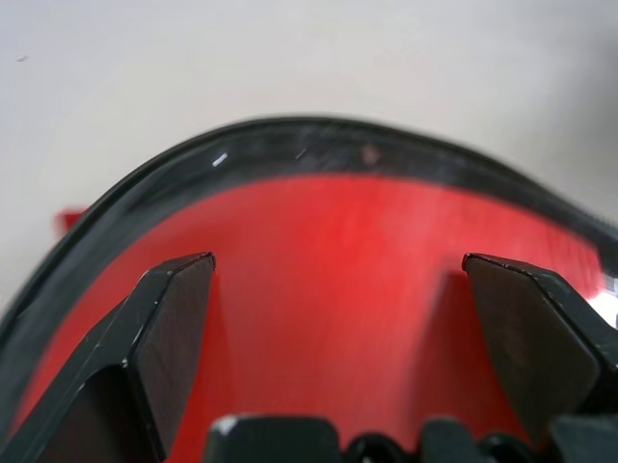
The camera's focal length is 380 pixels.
further back: the point at <494, 177> or the point at <495, 355> = the point at <494, 177>
range to the point at <123, 322> = 64 mm
camera depth of the point at <58, 243> = 109 mm
shallower of the point at <398, 400> and the point at <579, 252> = the point at <398, 400>
range to the point at <355, 409> = 89 mm
Distance (the point at <58, 243>, the point at <123, 322>) = 62 mm
